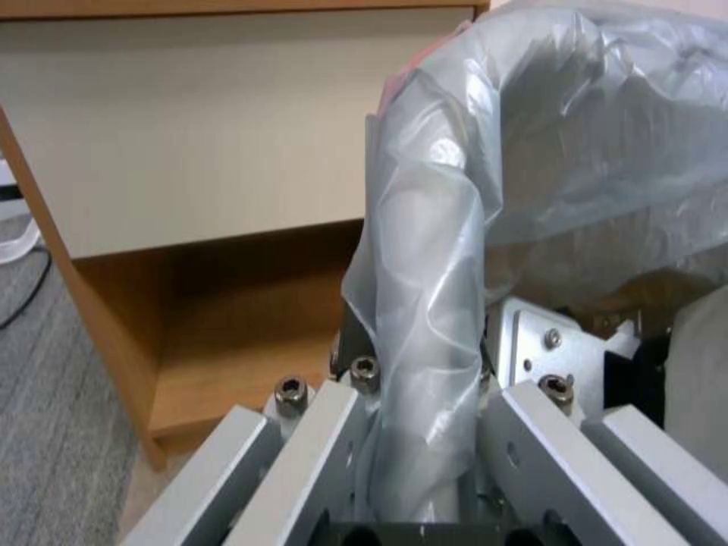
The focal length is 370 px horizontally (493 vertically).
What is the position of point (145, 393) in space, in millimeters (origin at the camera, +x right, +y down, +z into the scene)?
(-274, 114, 463)

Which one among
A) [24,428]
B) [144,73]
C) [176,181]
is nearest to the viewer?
[144,73]

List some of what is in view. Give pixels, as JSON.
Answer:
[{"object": "bag", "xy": [425, 265]}]

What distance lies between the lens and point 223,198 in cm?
32.8

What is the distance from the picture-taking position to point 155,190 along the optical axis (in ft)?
1.015

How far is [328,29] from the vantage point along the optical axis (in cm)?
27.9

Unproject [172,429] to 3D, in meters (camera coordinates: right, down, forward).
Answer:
(-0.244, 0.151, 0.470)

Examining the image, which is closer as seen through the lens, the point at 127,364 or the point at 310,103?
the point at 310,103

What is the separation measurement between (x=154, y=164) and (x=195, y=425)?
0.280 meters

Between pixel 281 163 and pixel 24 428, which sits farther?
pixel 24 428

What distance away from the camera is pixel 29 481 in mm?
486

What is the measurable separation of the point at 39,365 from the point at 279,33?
0.617 metres

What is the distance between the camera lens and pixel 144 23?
9.86 inches

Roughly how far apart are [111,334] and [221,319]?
0.639ft

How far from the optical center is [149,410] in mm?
470

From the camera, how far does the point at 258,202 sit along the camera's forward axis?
0.338 metres

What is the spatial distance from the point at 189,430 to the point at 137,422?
61 mm

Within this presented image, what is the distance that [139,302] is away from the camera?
0.470 m
